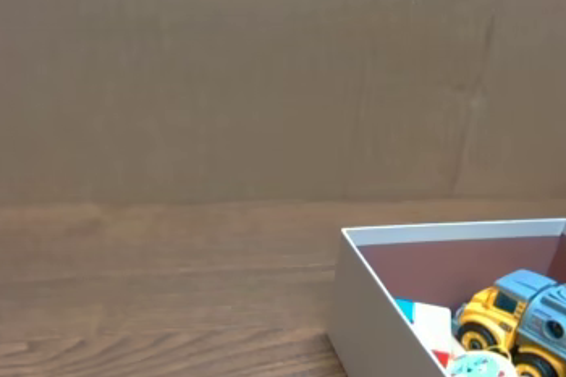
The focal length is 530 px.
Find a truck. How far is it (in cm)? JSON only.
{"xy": [532, 319], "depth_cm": 34.4}
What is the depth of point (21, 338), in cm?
37.7
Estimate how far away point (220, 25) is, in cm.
51.8
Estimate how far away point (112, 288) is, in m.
0.441
